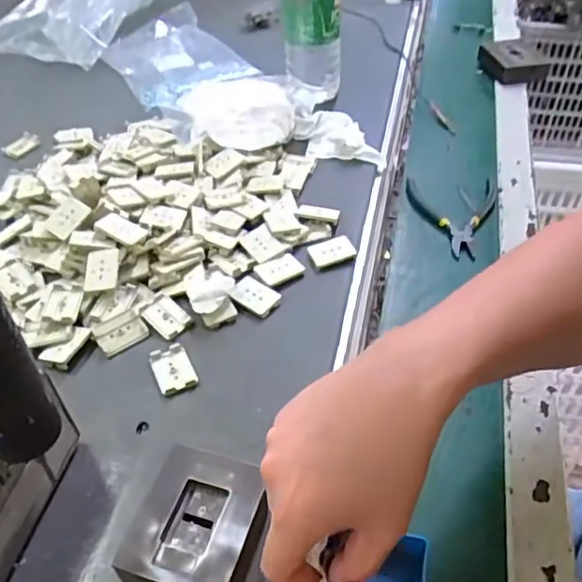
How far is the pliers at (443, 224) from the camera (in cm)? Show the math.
Opposite edges: (405, 194), (497, 194)
Actual span across the line of sight: about 9.3 cm
Span in the image = 497 - 405 = 92 px
Focal length: about 600 px
Distance = focal length * actual span / span in the image = 600 * 9.3 / 92 = 60.7 cm
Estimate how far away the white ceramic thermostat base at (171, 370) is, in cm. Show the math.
Opposite edges: (169, 345), (187, 390)
Actual span across the line of sight: about 3.6 cm
Span in the image = sqrt((187 - 169)^2 + (390 - 345)^2) = 48 px
Distance = focal length * actual span / span in the image = 600 * 3.6 / 48 = 45.0 cm
